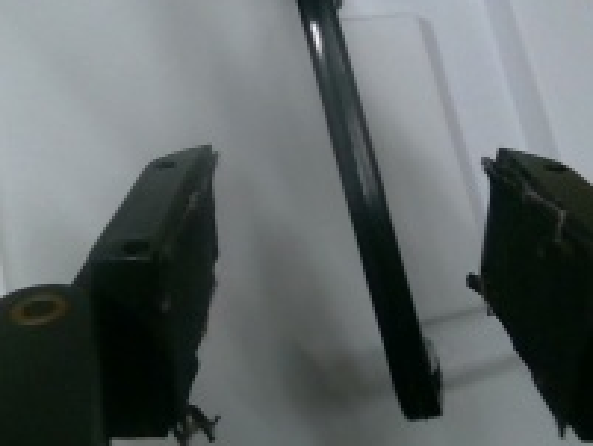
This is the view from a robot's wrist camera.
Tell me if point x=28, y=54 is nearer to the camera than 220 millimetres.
yes

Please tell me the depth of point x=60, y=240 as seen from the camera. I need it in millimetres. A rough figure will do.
136 millimetres

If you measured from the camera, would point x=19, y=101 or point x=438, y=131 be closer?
point x=19, y=101

